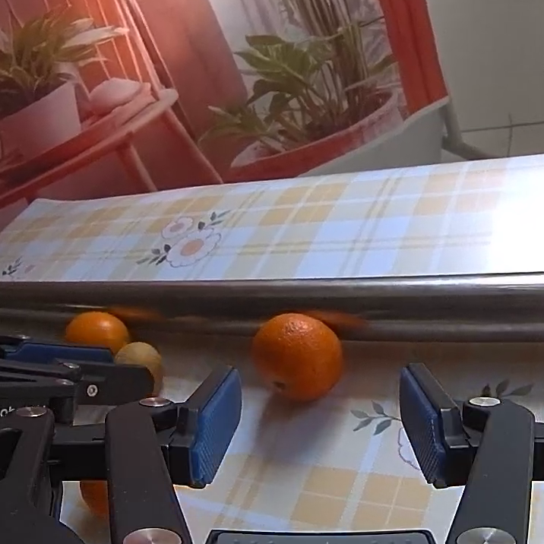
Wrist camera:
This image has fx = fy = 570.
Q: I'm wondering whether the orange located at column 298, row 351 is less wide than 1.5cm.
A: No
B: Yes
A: A
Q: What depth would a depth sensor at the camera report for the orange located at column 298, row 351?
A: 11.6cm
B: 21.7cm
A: B
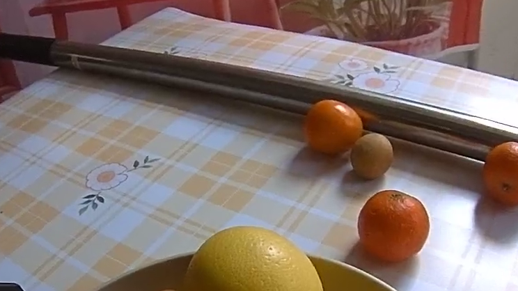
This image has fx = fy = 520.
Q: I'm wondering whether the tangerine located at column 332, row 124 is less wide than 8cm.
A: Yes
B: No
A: A
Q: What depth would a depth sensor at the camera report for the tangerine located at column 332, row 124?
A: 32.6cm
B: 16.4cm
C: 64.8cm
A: A
